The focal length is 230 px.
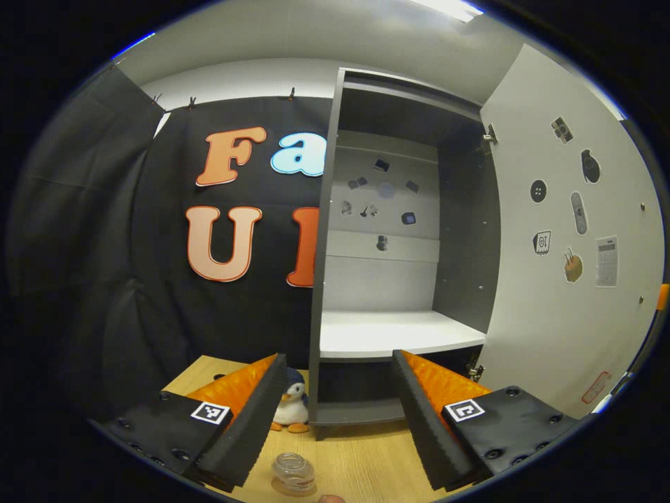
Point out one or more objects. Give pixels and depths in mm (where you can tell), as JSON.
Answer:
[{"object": "small clear plastic bottle", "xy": [294, 473]}, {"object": "grey cabinet", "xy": [393, 230], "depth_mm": 645}, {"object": "small penguin toy", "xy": [292, 408], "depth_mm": 410}, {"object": "light wooden table", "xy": [366, 454]}]

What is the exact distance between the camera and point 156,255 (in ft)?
2.477

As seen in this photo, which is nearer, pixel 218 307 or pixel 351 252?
pixel 351 252

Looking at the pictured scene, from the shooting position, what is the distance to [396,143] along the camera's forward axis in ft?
2.122

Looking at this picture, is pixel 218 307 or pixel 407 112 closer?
pixel 407 112

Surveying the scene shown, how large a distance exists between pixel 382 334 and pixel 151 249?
38.65 inches

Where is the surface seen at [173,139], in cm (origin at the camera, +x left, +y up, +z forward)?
(80.6, 63.9, 75.8)

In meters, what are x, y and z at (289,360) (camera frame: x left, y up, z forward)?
(0.180, -0.490, 0.779)

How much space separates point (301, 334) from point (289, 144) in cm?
86.7

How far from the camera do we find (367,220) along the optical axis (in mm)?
638

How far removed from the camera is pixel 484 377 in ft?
1.039

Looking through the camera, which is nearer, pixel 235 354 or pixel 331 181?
pixel 331 181

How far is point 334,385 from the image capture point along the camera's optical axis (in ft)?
1.576

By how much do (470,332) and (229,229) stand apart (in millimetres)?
844

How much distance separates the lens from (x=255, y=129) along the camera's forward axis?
81.2cm

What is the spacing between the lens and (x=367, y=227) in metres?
0.638

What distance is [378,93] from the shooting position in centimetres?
37.3

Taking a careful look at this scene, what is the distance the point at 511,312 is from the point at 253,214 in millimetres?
837
